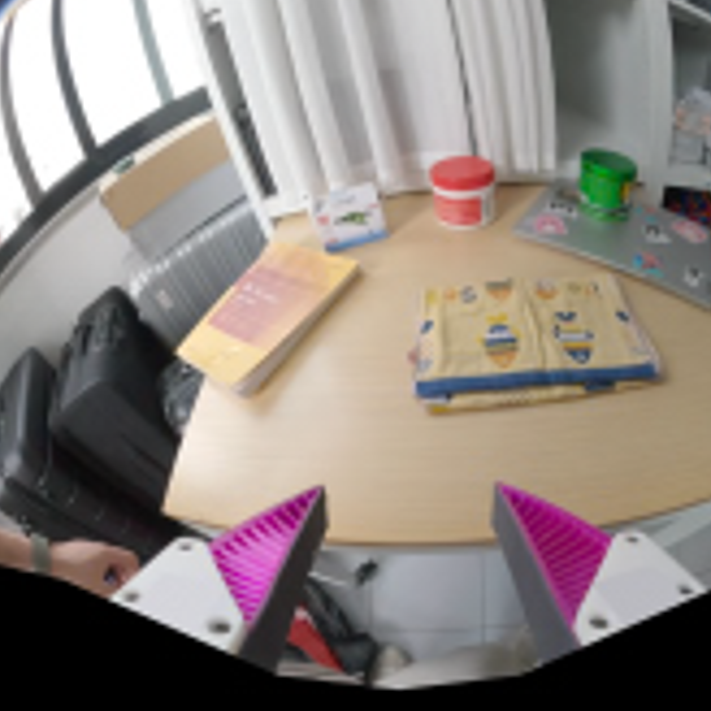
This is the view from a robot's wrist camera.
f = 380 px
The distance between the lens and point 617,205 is 422 mm.
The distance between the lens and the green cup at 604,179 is 405 mm.
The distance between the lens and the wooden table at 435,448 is 327 mm.
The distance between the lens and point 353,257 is 551 mm.
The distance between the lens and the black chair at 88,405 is 661 mm.
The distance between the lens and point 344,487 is 326 mm.
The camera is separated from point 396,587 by 879 mm.
